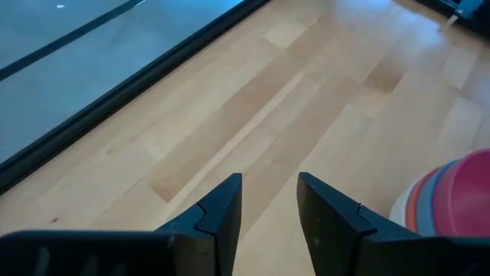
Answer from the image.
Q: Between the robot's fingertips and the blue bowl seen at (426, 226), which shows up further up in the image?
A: the robot's fingertips
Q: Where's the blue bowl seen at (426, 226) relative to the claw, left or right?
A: right
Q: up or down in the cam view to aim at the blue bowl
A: down
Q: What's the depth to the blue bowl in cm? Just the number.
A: 21.1
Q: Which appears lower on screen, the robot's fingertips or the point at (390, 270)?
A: the point at (390, 270)
